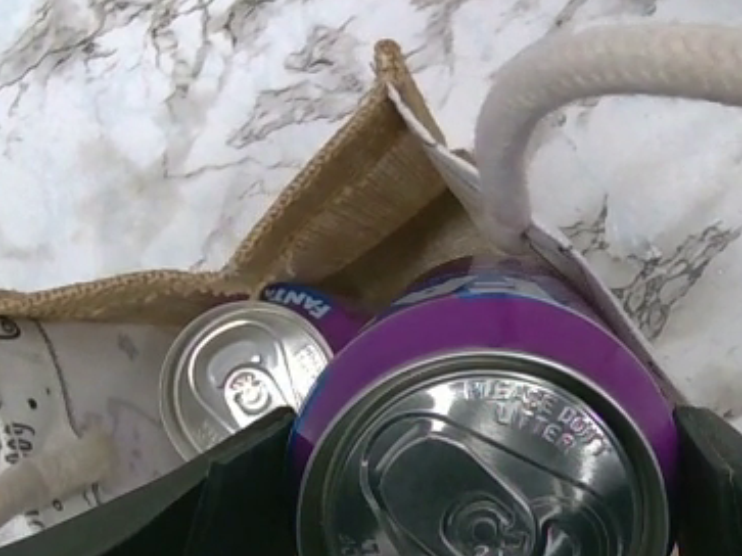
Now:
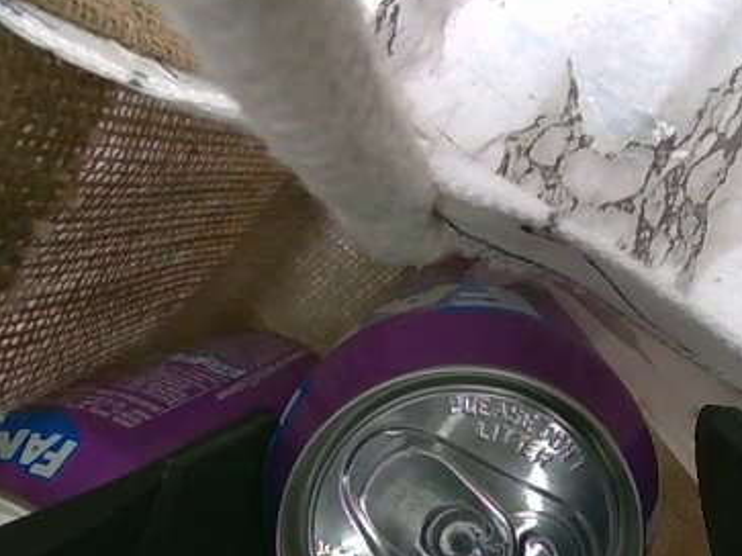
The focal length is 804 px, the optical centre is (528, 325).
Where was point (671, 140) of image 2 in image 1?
[657, 259]
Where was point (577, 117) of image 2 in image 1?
[602, 229]
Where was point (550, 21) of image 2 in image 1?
[601, 166]
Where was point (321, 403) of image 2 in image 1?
moved
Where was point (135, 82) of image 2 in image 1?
[432, 143]
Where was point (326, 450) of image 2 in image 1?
moved
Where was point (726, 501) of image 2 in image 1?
on the gripper
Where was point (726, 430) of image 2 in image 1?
on the gripper
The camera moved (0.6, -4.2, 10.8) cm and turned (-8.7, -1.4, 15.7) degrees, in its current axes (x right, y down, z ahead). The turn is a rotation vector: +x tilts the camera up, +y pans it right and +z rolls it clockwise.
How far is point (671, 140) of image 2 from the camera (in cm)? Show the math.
Same point in image 1: (657, 259)
Lens distortion: small
Corrected for the turn = (657, 259) rotated by (8.7, 1.4, -15.7) degrees = (640, 98)
Shift in y = 98 − 140 = -42 px
Pixels from centre = 98 − 325 = -227 px
Depth = (focal length × move down − pixels from centre × move ahead) / shift = (804 × (-4.2) − (-227) × 10.8) / (-42) = (-3376.8 − (-2451.6)) / (-42) = -925.2 / (-42) = 22.0 cm
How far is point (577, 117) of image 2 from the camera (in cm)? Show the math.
Same point in image 1: (602, 229)
Lens distortion: small
Corrected for the turn = (602, 229) rotated by (8.7, 1.4, -15.7) degrees = (578, 83)
Shift in y = 83 − 117 = -34 px
Pixels from centre = 83 − 325 = -242 px
Depth = (focal length × move down − pixels from centre × move ahead) / shift = (804 × (-4.2) − (-242) × 10.8) / (-34) = (-3376.8 − (-2613.6)) / (-34) = -763.2 / (-34) = 22.4 cm
